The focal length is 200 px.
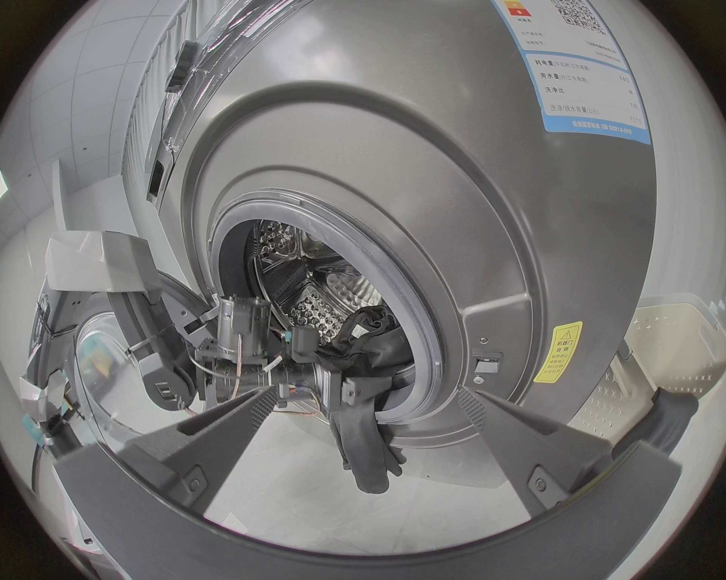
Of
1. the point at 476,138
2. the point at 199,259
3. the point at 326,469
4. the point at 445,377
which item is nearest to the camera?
the point at 476,138

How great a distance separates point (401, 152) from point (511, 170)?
5.0cm

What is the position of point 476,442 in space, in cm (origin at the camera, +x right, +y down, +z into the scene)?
(13.2, 17.7, 17.3)

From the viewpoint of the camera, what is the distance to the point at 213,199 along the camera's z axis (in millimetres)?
166

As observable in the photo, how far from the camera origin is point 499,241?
8.1 cm

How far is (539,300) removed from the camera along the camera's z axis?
3.20 inches

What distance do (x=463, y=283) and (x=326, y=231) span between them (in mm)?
88

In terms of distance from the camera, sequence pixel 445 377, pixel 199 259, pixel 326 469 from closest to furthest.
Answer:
pixel 445 377 → pixel 199 259 → pixel 326 469

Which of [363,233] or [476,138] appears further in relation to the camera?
[363,233]

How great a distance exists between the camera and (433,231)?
0.097m

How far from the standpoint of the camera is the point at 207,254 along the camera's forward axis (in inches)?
9.13

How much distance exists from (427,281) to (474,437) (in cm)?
19.7

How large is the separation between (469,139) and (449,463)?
370 mm

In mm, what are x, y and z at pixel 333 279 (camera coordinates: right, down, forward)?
(-87, -34, 576)

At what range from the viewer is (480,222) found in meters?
0.082

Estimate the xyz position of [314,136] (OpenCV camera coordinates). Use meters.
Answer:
(-0.028, -0.089, 0.093)

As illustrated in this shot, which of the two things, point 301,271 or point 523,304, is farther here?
point 301,271

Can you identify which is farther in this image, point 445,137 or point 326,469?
point 326,469

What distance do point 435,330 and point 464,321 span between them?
2.0 centimetres

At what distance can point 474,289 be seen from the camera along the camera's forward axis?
0.338 feet

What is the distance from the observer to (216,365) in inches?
6.98

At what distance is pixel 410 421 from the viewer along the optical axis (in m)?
0.215

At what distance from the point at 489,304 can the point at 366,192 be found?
96mm
